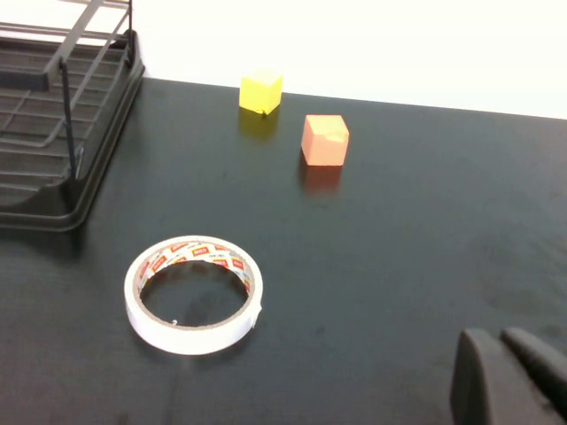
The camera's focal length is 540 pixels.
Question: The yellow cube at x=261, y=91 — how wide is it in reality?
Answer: 47 mm.

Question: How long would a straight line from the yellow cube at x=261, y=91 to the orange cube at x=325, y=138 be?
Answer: 111 mm.

